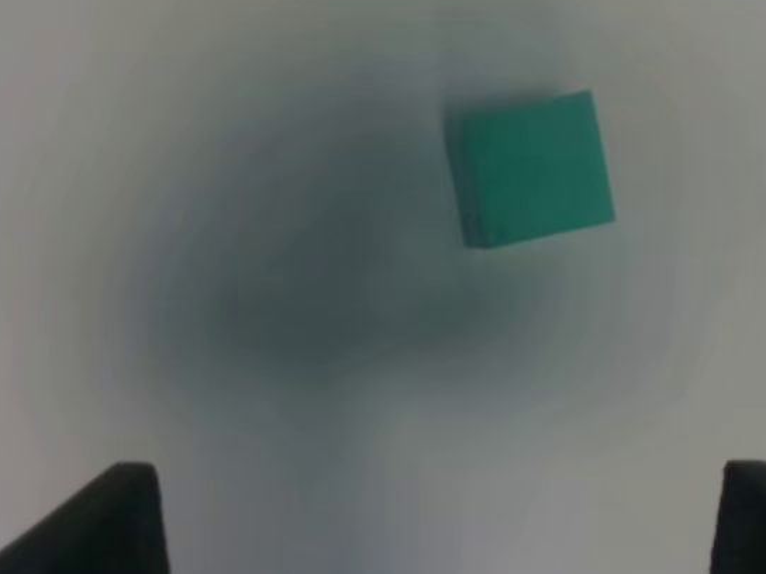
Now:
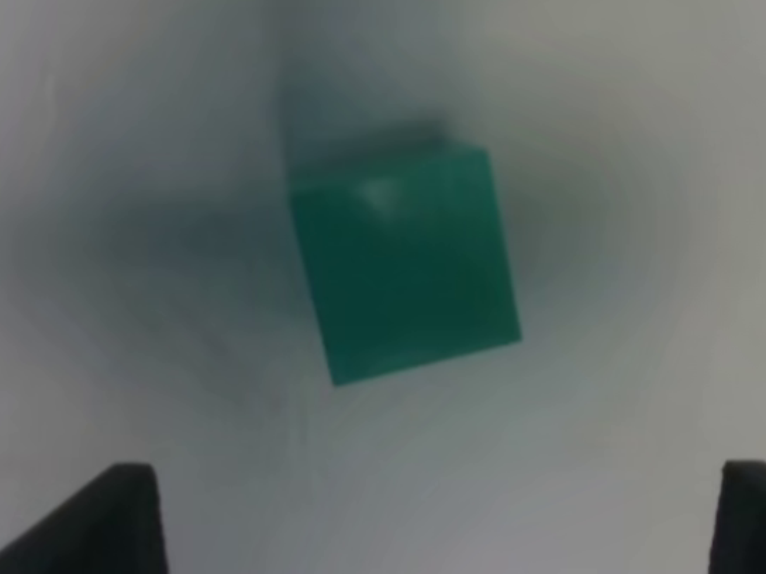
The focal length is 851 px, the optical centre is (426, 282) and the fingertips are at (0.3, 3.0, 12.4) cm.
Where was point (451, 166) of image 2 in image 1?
[568, 101]
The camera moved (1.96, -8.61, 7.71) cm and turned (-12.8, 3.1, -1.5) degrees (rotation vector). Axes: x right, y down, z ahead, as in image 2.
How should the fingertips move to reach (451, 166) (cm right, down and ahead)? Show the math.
In image 1: (568, 101)
Lens distortion: small
Without the rotation = (568, 101) rotated by (12.8, -3.1, 1.5) degrees = (537, -105)
Parallax in y = -105 − 166 = -271 px
Pixels from centre = -105 − 282 = -387 px
Depth = (focal length × move down − pixels from centre × move ahead) / parallax = (851 × (-8.61) − (-387) × 7.71) / (-271) = (-7327.11 − (-2983.77)) / (-271) = -4343.34 / (-271) = 16.0 cm
Right of the camera = (x − centre x) × depth / focal length = (451 − 426) × 16.0 / 851 = 0.5 cm
Down from the camera = (y − centre y) × depth / focal length = (166 − 282) × 16.0 / 851 = -2.2 cm
From the fingertips = (right, down, depth) − fingertips = (0.5, -2.2, 16.0) − (0.3, 3.0, 12.4) = (0.2, -5.2, 3.6) cm
Between the fingers? no
